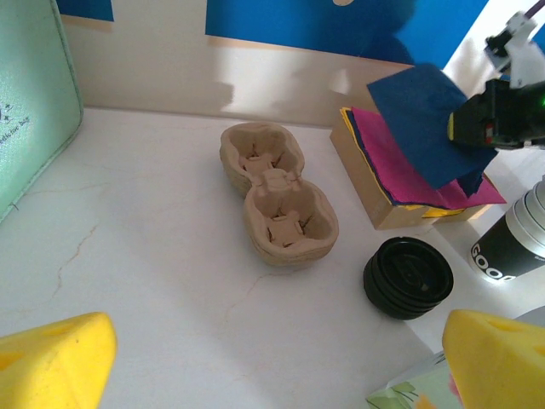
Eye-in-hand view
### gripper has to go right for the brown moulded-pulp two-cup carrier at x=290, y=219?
Yep

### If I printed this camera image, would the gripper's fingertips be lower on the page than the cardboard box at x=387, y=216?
Yep.

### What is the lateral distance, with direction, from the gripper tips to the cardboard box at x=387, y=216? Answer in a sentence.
To line the gripper up with the cardboard box at x=387, y=216, it needs to move 155 millimetres to the right.

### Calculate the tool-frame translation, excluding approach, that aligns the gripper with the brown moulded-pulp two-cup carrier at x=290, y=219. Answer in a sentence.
The alignment correction needed for the brown moulded-pulp two-cup carrier at x=290, y=219 in the gripper frame is 19 millimetres to the right and 135 millimetres down.

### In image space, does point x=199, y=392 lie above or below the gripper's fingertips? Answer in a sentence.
In the picture, point x=199, y=392 is below the gripper's fingertips.

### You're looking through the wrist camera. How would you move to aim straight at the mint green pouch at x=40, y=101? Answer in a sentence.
The gripper is lined up with the mint green pouch at x=40, y=101 once it moves 272 millimetres to the left and 13 millimetres up.

